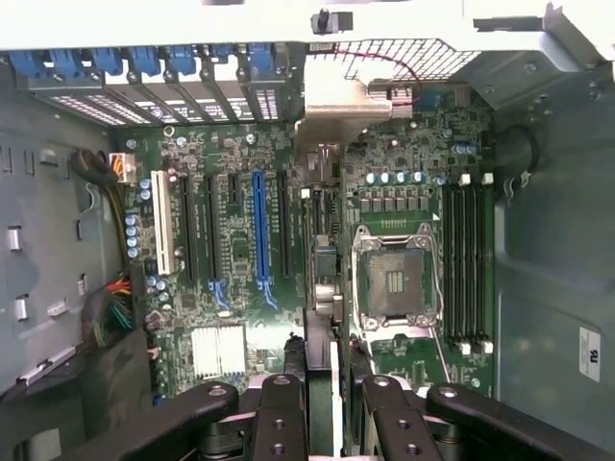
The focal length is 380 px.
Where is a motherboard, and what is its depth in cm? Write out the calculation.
Location: (242, 244)
Endpoints: (129, 249), (492, 246)
Span in pixels = sqrt((492 - 129)^2 + (249 - 246)^2) = 363 px
Physical span: about 31.7 cm
Distance from the camera = focal length * physical span / span in pixels = 380 * 31.7 / 363 = 33.2 cm
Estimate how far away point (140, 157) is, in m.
0.319
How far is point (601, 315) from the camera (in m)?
0.215
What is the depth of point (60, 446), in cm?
20.6
